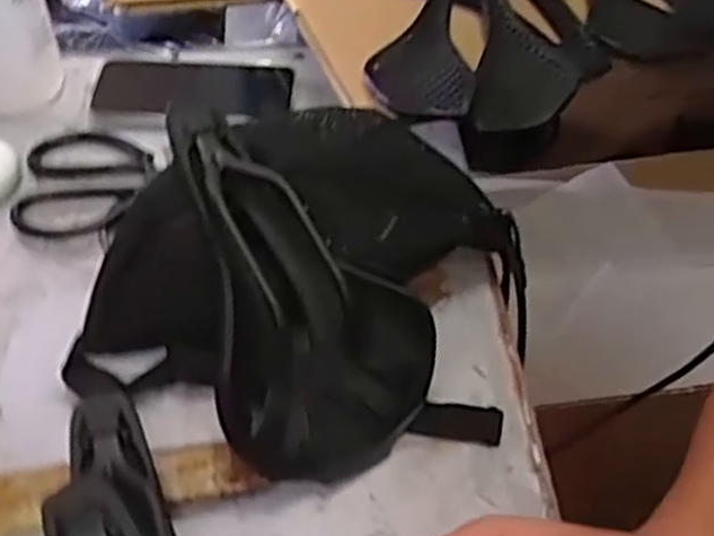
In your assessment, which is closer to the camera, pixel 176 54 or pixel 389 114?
pixel 389 114

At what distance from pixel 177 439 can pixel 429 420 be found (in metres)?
0.149

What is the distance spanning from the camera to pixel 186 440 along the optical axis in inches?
19.94

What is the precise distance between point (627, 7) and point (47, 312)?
47.4 cm

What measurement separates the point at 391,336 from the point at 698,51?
33.0cm

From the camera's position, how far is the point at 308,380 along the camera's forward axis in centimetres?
49.6

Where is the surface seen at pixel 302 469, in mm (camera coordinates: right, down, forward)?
(-30, 111, 475)

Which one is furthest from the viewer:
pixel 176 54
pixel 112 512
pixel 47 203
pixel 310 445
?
pixel 176 54

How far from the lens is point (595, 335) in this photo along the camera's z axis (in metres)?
1.127

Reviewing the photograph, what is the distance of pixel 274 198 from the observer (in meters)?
0.518

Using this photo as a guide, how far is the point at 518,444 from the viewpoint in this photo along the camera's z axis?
51.4 cm

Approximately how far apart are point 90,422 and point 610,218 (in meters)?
0.787

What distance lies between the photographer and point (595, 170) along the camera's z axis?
101.1 centimetres

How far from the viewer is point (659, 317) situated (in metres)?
1.140

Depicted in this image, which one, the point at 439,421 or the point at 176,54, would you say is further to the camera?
the point at 176,54

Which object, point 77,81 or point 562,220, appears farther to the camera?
point 562,220

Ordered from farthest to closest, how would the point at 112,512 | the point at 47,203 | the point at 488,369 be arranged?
the point at 47,203 → the point at 488,369 → the point at 112,512

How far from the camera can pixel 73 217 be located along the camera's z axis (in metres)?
0.620

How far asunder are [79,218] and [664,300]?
791 mm

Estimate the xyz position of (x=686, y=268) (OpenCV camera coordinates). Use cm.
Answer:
(42.2, 0.0, 112.8)

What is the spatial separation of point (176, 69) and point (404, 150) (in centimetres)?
25.4

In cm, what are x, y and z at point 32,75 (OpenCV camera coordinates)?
(-25.7, -15.3, 69.2)

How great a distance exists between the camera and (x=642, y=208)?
1096 mm
